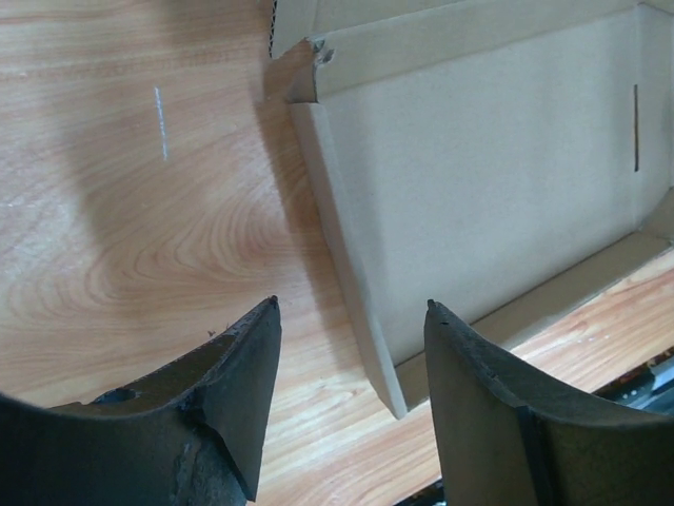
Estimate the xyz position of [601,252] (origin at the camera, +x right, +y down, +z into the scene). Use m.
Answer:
(0.159, 0.000, 0.264)

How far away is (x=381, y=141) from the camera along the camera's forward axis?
18.8 cm

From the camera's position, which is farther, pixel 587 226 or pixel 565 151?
pixel 587 226

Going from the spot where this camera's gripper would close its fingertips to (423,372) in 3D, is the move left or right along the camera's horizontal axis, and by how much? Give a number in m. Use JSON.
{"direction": "right", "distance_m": 0.036}

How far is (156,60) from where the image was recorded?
0.147 m

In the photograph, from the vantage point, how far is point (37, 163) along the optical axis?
0.141 metres

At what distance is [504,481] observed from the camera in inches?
2.68

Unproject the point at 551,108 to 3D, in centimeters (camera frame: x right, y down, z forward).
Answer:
(10.8, -7.3, 22.4)

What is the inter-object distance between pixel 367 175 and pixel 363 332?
65mm

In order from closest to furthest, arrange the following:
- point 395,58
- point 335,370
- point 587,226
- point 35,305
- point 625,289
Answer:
point 35,305 < point 395,58 < point 335,370 < point 587,226 < point 625,289

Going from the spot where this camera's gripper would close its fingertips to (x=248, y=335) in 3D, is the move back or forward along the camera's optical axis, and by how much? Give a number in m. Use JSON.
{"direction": "back", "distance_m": 0.040}

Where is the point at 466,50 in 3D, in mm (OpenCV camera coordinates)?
(56, -88, 195)

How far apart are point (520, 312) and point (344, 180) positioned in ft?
0.403

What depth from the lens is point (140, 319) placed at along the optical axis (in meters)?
0.165

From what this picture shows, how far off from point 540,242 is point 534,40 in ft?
0.335

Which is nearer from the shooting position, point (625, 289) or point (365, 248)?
point (365, 248)

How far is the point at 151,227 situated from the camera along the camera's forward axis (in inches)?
6.26

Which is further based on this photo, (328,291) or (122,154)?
(328,291)

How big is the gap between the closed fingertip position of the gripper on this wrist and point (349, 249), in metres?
0.030

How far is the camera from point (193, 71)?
15.3 centimetres

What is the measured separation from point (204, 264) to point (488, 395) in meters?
0.121

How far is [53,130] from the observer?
0.461 ft

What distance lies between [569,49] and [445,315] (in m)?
0.173

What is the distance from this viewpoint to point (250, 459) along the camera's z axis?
0.102 m

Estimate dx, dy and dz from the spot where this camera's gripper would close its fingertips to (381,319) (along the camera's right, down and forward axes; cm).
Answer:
(1.6, 1.2, 6.1)

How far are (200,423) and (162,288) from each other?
10.6 cm

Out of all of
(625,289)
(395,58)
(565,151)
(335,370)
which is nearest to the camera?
(395,58)
